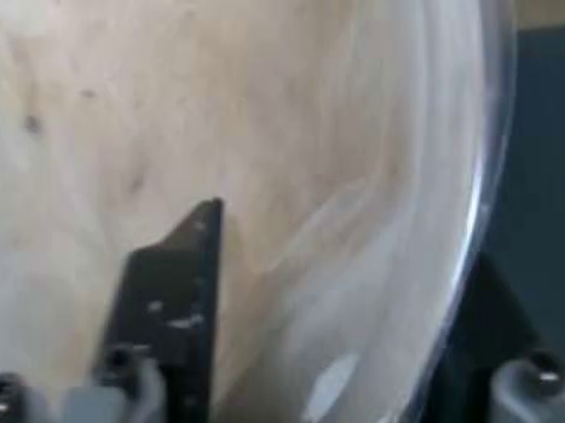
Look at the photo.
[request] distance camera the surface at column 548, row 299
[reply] 0.156 m
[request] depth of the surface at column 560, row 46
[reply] 0.196 m
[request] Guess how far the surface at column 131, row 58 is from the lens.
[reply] 0.137 m
